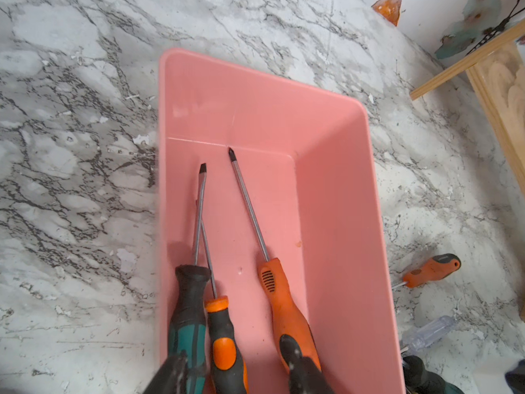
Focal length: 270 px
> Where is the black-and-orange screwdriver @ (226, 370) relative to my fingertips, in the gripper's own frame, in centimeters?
It's 1 cm left, 8 cm down and 6 cm forward in the gripper's frame.
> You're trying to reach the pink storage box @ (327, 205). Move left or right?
Confirmed: right.
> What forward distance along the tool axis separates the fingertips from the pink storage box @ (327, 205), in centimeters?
Around 15 cm forward.
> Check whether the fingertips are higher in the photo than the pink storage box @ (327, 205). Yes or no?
No.
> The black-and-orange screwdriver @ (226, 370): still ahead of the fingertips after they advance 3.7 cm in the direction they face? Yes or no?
Yes.
